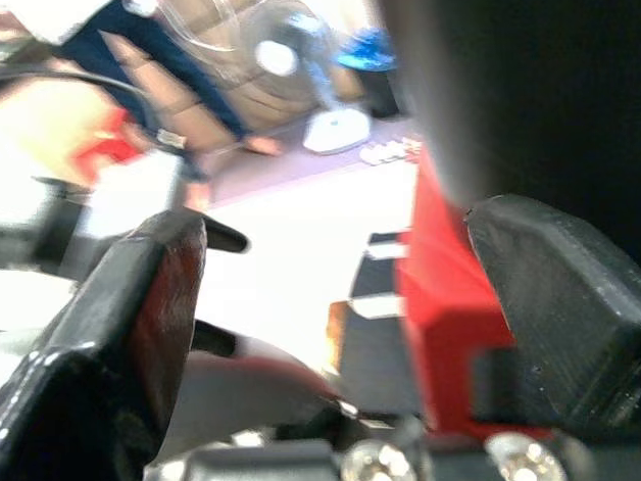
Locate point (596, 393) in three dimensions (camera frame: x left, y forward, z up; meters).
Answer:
(-0.043, 0.065, -0.024)

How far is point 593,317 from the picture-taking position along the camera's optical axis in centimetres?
6.2

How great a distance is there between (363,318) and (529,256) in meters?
0.838

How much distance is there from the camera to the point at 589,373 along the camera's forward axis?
65 millimetres

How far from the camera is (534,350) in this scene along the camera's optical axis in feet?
0.263

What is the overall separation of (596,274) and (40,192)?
0.274m

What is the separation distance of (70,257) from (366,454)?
0.234 m

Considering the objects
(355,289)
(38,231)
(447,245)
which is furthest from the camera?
(355,289)

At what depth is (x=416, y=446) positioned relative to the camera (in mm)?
62

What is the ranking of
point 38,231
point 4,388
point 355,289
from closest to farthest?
point 4,388, point 38,231, point 355,289

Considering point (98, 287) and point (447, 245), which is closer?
point (98, 287)

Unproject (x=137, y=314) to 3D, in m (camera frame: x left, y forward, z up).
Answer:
(0.027, 0.061, -0.011)

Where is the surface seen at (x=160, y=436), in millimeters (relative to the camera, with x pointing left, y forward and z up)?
(28, 72, -34)

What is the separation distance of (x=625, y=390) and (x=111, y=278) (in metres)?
0.081

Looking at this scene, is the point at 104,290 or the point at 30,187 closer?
the point at 104,290

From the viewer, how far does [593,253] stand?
2.64 inches

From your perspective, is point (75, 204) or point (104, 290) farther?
point (75, 204)

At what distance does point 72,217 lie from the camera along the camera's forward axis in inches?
9.60

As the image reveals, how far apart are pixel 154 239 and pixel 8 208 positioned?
212mm

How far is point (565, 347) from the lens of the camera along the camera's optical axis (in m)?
0.069

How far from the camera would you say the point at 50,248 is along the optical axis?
23.5 centimetres

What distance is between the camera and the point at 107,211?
0.825 feet

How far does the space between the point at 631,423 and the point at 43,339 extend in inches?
3.46
